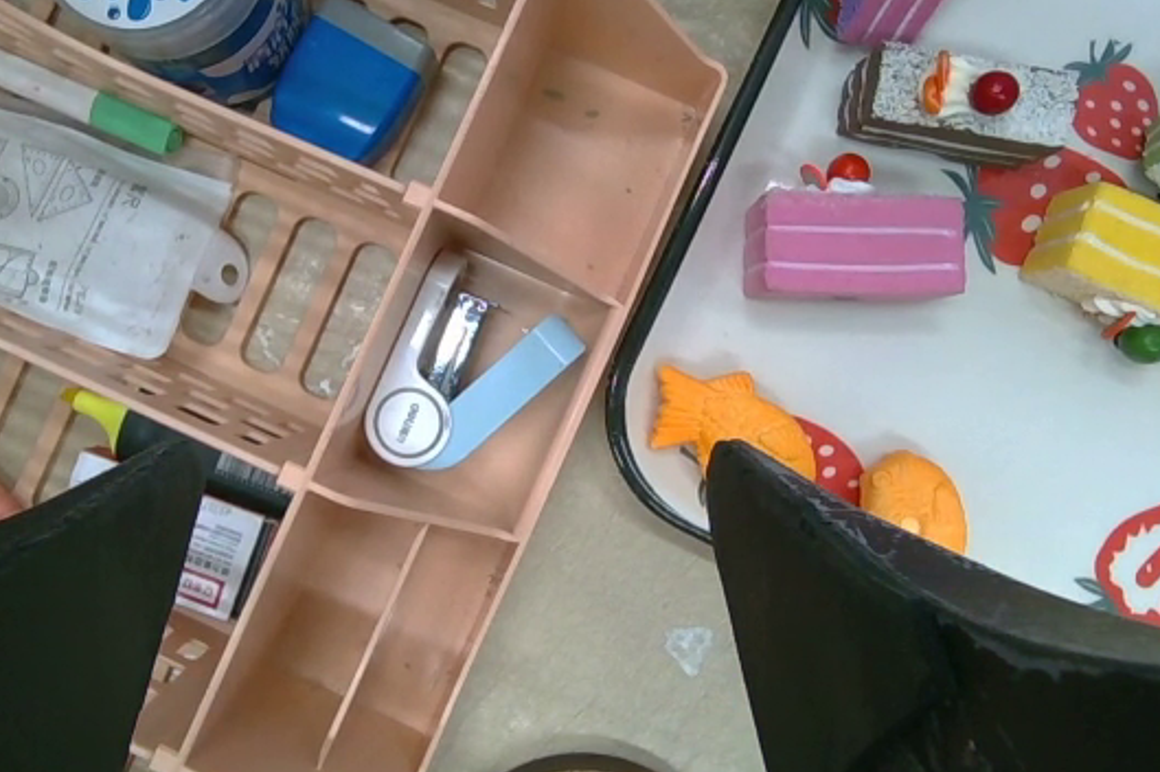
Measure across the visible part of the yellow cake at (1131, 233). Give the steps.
Physical span ≈ 3.5 cm
Edge pixels: (1107, 296), (1145, 198)
Span in pixels = √((1145 − 1107)² + (296 − 198)²) = 105 px
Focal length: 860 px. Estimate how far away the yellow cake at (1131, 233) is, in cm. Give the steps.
Depth = focal length × physical span / span in pixels = 860 × 3.5 / 105 = 28.7 cm
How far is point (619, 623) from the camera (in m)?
0.30
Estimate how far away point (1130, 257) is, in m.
0.27
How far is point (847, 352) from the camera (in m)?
0.30
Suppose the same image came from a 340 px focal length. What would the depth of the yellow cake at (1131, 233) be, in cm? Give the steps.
Depth = focal length × physical span / span in pixels = 340 × 3.5 / 105 = 11.3 cm
